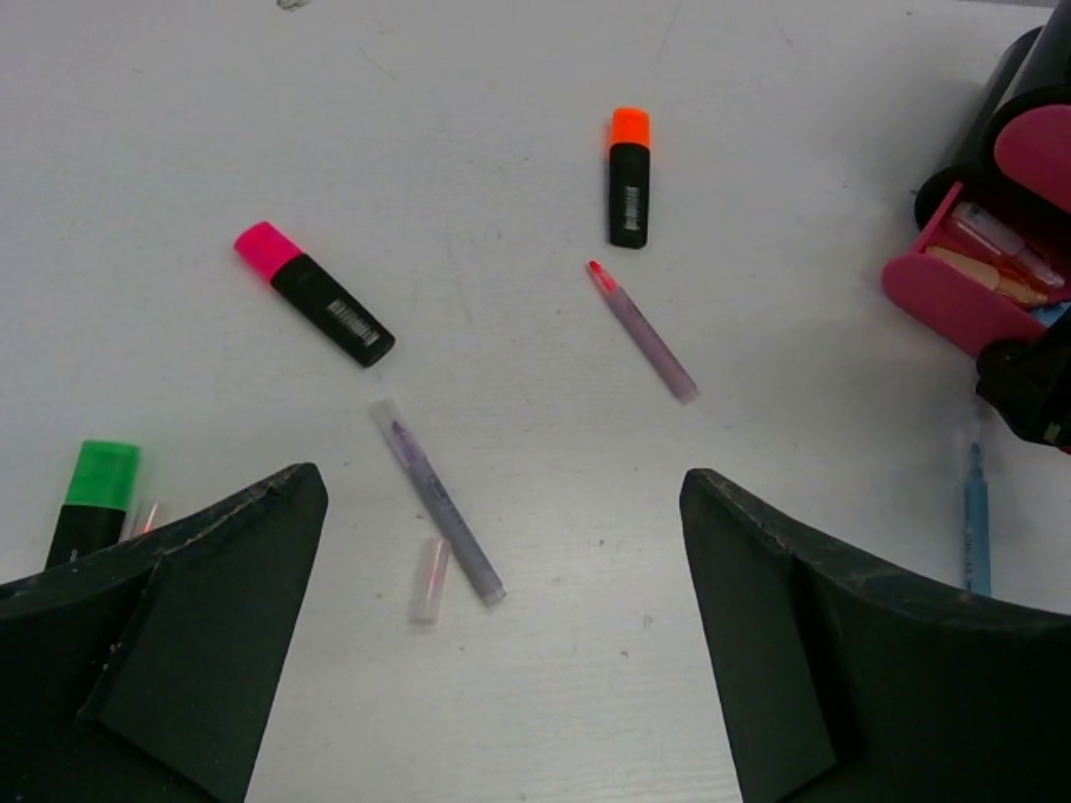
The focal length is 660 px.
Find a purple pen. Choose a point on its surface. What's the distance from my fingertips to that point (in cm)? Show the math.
Where the fingertips would meet: pixel (499, 481), depth: about 14.9 cm
Purple pen: pixel (439, 499), depth: about 33.5 cm
Forward = object depth - fingertip depth = 33.5 - 14.9 = 18.6 cm
Right of the fingertips: about -3.7 cm
Down from the fingertips: about 3.0 cm
Distance = sqrt(forward^2 + right^2 + down^2) = sqrt(18.6^2 + (-3.7)^2 + 3.0^2) = 19.2 cm
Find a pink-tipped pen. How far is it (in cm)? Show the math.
Location: (643, 330)
Edge pixels: (589, 263), (693, 401)
Apparent size = sqrt((693 - 589)^2 + (401 - 263)^2) = 173 px
Physical size: about 10.5 cm
Depth = focal length * physical size / apparent size = 660 * 10.5 / 173 = 40.1 cm
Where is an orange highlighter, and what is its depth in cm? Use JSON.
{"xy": [628, 176], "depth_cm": 42.4}
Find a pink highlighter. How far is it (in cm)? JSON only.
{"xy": [315, 295], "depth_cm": 35.9}
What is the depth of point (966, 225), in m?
0.426
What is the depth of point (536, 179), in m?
0.431
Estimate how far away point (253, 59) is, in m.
0.438
